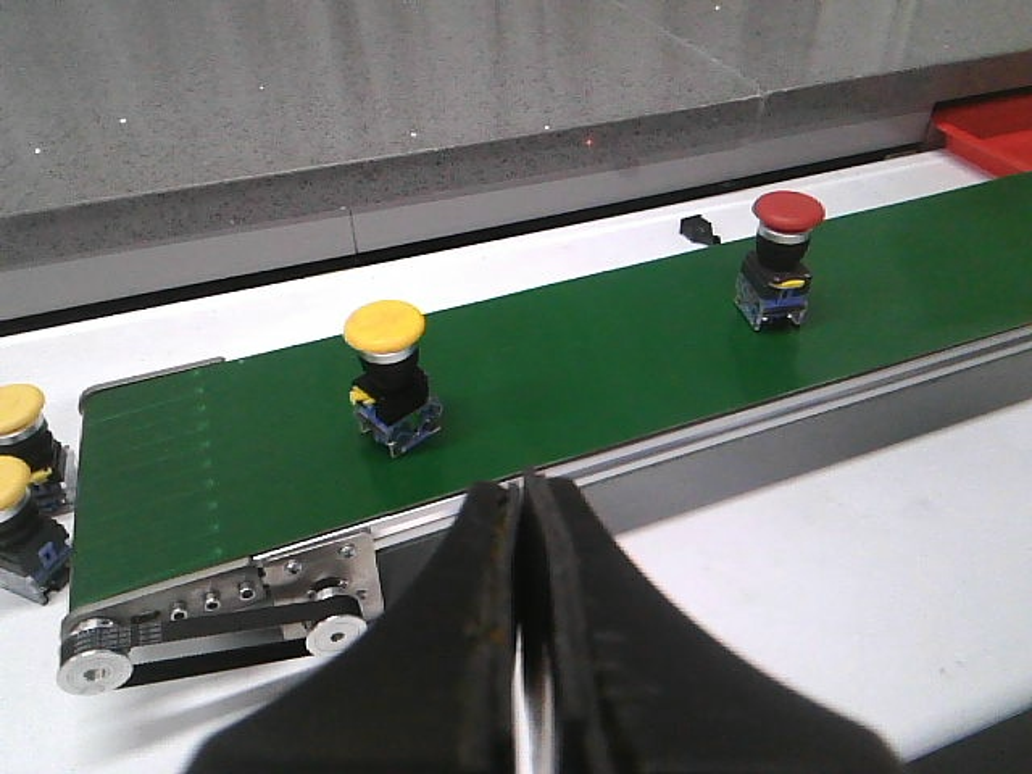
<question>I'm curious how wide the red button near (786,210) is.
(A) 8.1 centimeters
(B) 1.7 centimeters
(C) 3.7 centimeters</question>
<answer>(C) 3.7 centimeters</answer>
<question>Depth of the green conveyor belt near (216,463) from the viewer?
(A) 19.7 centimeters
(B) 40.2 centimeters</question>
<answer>(B) 40.2 centimeters</answer>
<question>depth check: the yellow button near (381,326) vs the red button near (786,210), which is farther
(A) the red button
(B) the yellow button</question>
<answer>(A) the red button</answer>
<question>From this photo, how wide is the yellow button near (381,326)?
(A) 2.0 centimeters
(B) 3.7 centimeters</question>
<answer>(B) 3.7 centimeters</answer>
